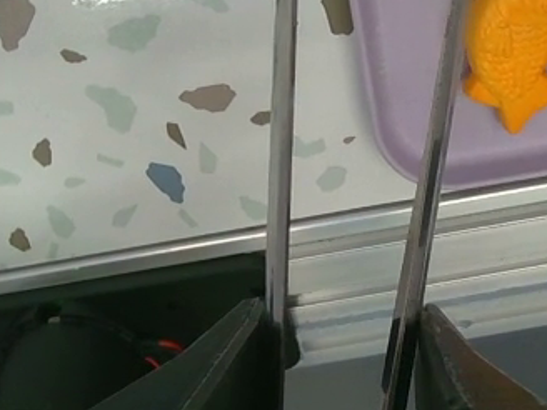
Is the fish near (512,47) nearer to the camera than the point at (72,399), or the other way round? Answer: fish near (512,47)
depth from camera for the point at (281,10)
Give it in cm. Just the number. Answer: 23
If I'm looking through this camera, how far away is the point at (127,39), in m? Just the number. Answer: 0.25
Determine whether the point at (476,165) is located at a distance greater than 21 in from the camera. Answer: no
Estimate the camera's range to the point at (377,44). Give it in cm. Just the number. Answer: 24
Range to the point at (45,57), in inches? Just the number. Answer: 10
